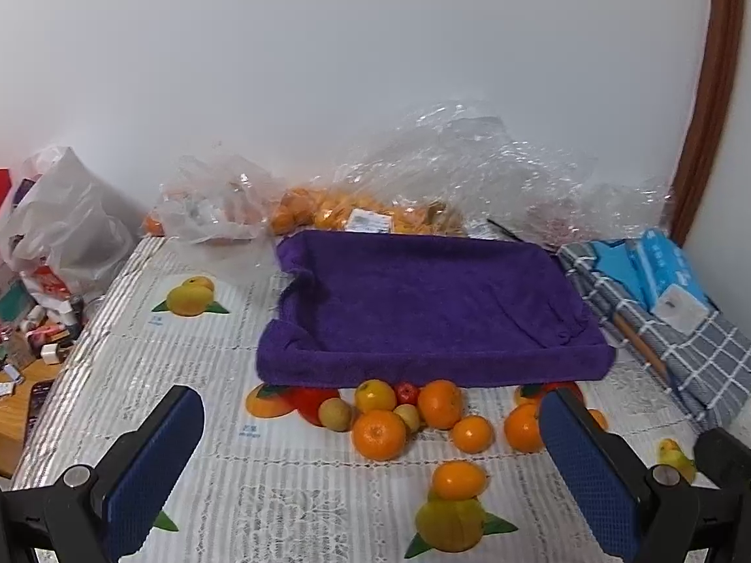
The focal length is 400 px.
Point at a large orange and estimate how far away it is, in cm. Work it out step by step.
Position in the image: (380, 433)
Opposite edges: (351, 435), (406, 435)
Apparent span = 406 - 351 = 55 px
Real span ≈ 4.2 cm
Distance from the camera = focal length × real span / apparent span = 400 × 4.2 / 55 = 30.5 cm
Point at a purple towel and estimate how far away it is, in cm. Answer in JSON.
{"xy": [416, 309], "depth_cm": 44.2}
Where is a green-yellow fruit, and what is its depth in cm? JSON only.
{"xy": [188, 300], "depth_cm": 41.3}
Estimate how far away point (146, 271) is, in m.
0.447
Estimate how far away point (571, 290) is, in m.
0.444
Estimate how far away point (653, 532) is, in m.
0.048
